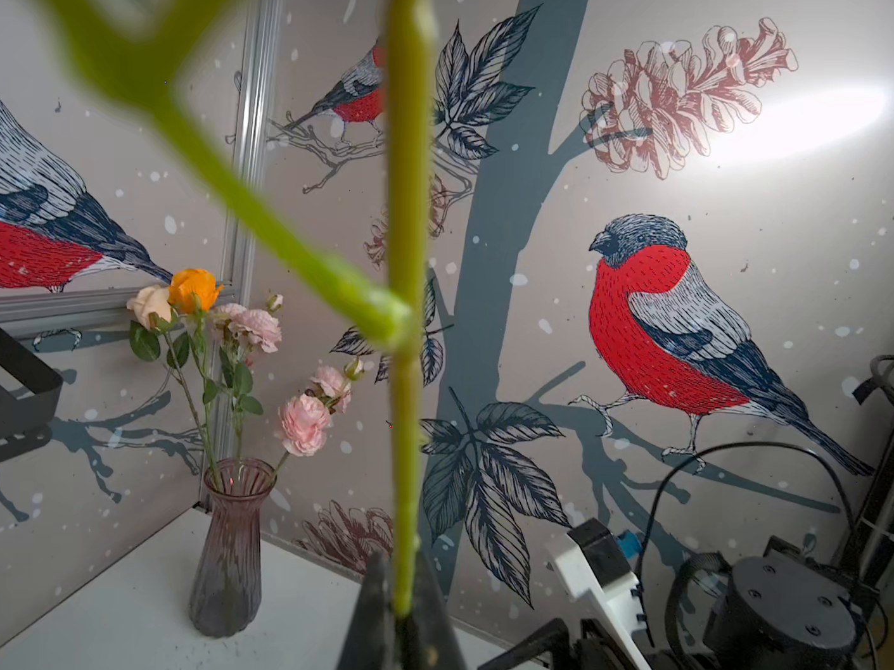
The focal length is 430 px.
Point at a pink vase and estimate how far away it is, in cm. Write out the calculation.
Pixel: (227, 594)
Edges: (204, 544), (260, 551)
Span in the image = √((260 - 204)² + (551 - 544)²) = 56 px
Actual span ≈ 7.8 cm
Distance from the camera = focal length · actual span / span in the image = 430 · 7.8 / 56 = 59.9 cm
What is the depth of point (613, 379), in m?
0.627
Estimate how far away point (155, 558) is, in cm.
71.2
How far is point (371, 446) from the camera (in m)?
0.769
